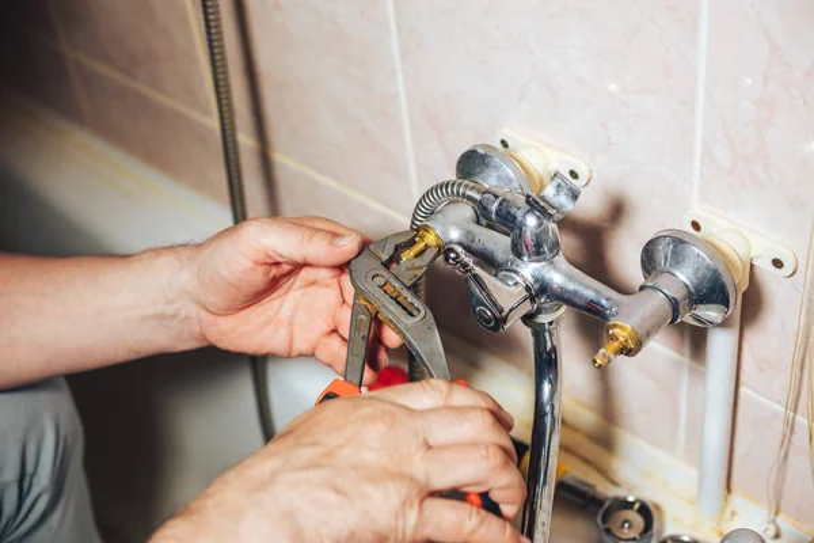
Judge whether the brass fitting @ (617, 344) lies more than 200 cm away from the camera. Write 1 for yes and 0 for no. 0
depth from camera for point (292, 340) 114.1 cm
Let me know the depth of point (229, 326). 114.5 cm
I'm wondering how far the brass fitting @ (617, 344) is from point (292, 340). 33.5 cm
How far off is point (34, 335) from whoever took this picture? 118.1 cm
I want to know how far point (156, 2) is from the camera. 133.8 cm
